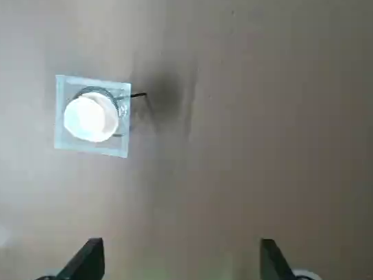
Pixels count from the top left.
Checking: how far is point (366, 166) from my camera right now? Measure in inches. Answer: Roughly 22.5 in from the viewpoint.
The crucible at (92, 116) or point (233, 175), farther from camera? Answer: My answer is point (233, 175).
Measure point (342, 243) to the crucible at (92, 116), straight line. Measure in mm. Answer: approx 626 mm
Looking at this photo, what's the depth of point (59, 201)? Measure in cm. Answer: Point (59, 201) sits about 63.2 cm away.
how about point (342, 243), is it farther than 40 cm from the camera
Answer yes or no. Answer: Yes.
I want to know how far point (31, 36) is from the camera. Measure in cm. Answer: 56.8 cm from the camera.
